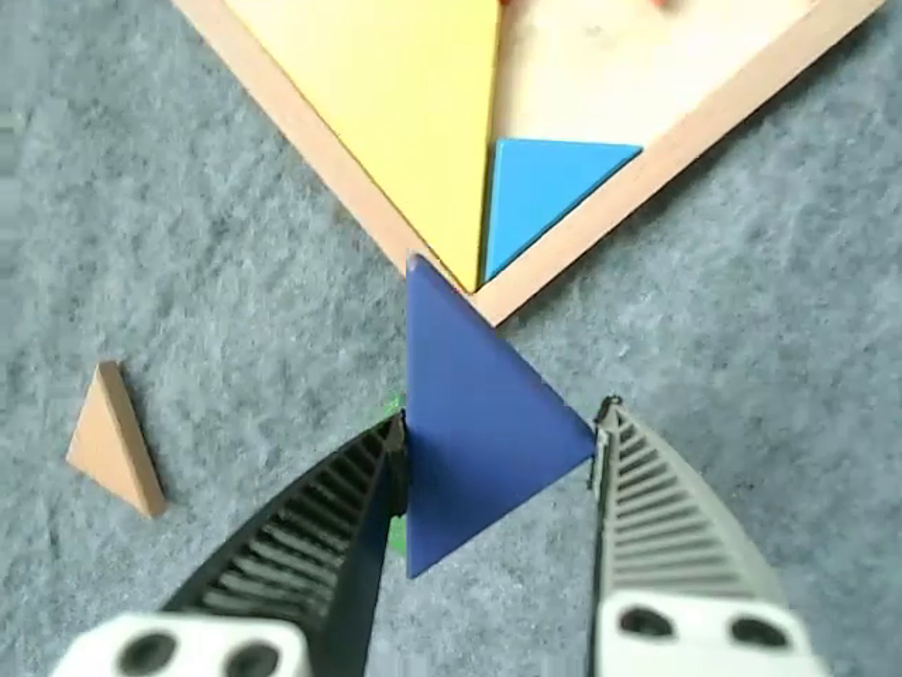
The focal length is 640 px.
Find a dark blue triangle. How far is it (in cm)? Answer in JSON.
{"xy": [472, 382], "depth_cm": 11.7}
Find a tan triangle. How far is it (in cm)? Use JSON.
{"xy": [114, 439], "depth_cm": 18.9}
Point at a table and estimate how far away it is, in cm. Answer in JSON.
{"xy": [171, 212], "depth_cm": 18.0}
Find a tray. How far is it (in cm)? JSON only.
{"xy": [677, 134], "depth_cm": 14.8}
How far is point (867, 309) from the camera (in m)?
0.155
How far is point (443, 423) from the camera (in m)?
0.119
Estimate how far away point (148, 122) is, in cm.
17.5
